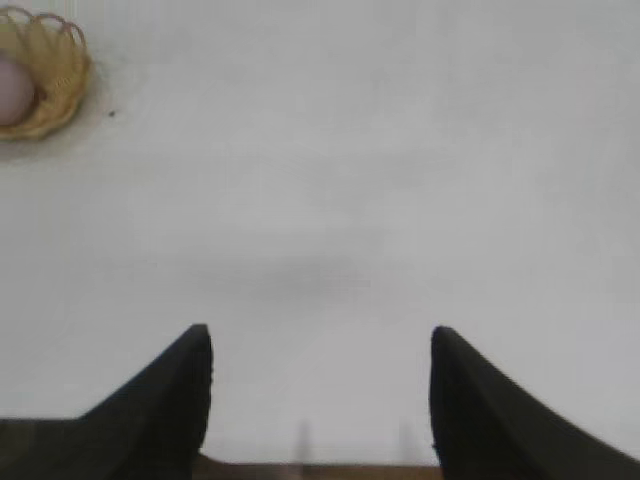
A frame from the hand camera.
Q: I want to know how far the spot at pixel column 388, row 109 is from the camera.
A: about 15.2 in
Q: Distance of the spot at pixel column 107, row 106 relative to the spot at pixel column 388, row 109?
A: about 8.6 in
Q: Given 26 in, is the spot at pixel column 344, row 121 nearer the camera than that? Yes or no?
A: yes
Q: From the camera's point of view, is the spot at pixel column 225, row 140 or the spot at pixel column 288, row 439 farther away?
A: the spot at pixel column 225, row 140
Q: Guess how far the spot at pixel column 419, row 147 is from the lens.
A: about 14.5 in
